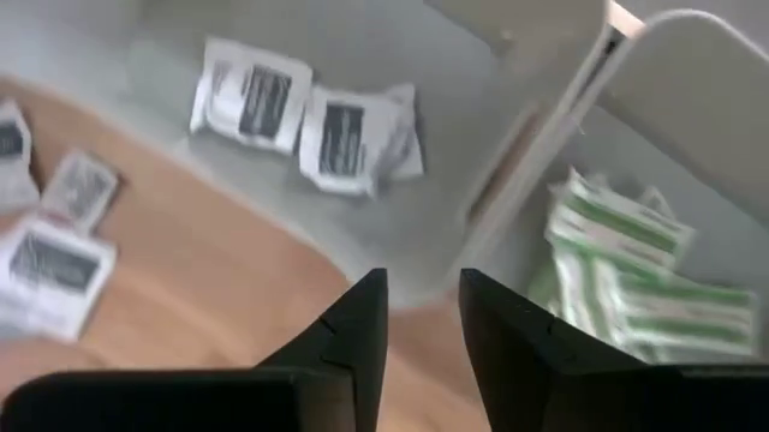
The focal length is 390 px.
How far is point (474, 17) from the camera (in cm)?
19.1
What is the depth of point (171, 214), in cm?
20.8
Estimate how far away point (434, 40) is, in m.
0.203
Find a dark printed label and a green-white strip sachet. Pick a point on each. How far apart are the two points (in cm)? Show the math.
Dark printed label: at (343, 151), depth ~ 20.2 cm
Green-white strip sachet: at (602, 223), depth ~ 18.9 cm
Gap across the image ~ 13.3 cm
Depth gap = 20.2 - 18.9 = 1.3 cm
Total distance = sqrt(gap across the image**2 + depth gap**2) = sqrt(13.3**2 + 1.3**2) = 13.4 cm
